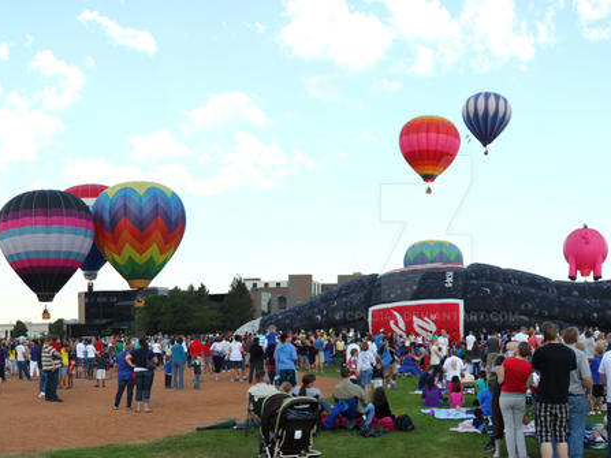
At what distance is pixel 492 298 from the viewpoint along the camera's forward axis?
147 ft

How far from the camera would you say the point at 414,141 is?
42887mm

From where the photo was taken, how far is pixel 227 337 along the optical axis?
4495cm

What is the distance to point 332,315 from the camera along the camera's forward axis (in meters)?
47.5

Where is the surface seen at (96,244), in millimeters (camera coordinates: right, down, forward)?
(-7698, 562, 40029)

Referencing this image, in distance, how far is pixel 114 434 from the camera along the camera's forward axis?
15.3 meters

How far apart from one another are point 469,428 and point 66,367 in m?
13.9

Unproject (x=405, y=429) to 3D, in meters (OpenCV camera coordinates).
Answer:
(1.37, 2.74, 14.16)

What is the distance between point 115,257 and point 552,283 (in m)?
20.6

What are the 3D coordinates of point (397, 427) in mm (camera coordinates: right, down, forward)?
(1259, 2704, 14168)

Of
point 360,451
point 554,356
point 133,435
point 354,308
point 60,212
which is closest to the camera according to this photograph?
point 554,356

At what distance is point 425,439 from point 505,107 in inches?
1256

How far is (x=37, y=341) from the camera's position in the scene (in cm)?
3199

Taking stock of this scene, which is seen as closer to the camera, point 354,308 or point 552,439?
point 552,439

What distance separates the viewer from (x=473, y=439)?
13.3 m

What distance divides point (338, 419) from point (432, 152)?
2933 cm

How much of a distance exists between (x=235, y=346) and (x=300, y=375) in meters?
2.22

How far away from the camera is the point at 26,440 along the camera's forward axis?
14.8 metres

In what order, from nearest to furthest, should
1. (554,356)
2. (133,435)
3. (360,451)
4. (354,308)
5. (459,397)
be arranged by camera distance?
(554,356) → (360,451) → (133,435) → (459,397) → (354,308)

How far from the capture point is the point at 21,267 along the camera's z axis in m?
37.5

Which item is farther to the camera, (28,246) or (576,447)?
(28,246)

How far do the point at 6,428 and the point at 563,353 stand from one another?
385 inches
